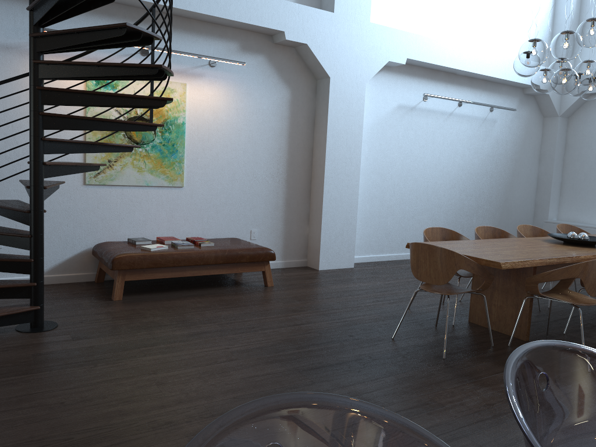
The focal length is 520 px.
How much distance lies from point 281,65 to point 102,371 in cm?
459

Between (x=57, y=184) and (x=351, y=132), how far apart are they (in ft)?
12.7

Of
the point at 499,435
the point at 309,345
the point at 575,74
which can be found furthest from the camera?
the point at 575,74

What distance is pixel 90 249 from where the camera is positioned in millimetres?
5640

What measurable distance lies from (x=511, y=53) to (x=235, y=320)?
727 cm

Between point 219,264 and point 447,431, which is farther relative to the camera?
point 219,264

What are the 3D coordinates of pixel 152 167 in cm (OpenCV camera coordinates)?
(-166, -64, 588)

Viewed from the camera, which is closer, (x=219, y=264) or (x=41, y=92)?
(x=41, y=92)

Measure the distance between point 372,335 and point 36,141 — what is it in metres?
3.05

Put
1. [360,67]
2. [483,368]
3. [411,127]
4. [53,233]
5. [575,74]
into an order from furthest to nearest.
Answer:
[411,127], [360,67], [53,233], [575,74], [483,368]

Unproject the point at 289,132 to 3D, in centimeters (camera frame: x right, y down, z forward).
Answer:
(-11, -120, 681)

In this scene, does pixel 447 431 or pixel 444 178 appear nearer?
pixel 447 431

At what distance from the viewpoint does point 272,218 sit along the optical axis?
22.4 feet

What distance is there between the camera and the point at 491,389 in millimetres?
3354

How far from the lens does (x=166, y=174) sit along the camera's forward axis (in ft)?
19.6

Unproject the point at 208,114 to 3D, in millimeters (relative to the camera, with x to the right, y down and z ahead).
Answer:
(-1070, -1307, 6179)

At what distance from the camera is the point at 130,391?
3043mm

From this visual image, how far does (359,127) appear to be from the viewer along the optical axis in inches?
277

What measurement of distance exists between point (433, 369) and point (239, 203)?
3.60 metres

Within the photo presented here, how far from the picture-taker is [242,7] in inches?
233

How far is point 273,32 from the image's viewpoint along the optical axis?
6.32 m

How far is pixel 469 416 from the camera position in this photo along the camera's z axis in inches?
116

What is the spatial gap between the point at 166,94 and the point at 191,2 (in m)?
1.03
